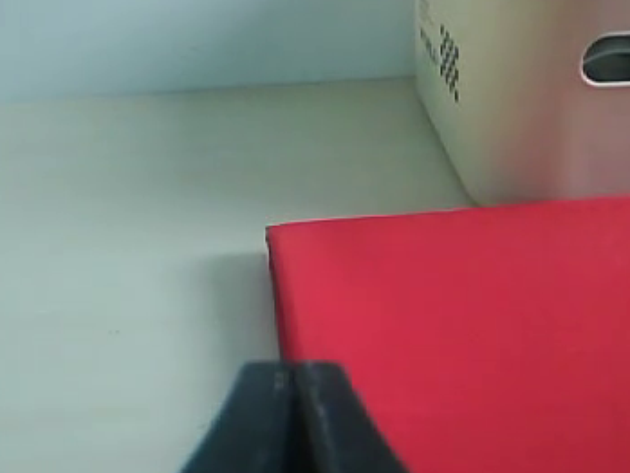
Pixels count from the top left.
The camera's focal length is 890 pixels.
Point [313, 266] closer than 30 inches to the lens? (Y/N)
Y
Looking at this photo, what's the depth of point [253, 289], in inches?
18.3
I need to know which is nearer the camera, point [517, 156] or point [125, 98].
point [517, 156]
